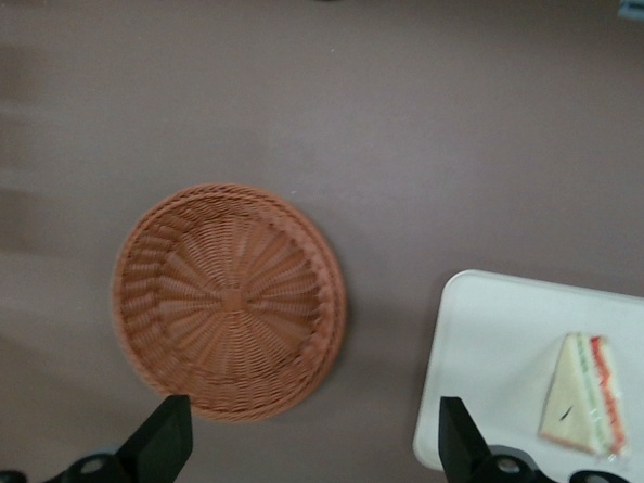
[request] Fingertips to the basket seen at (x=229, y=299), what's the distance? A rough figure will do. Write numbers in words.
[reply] forty-one centimetres
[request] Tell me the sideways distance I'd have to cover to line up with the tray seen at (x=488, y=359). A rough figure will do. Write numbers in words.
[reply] right: nineteen centimetres
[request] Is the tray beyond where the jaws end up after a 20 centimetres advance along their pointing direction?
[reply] yep
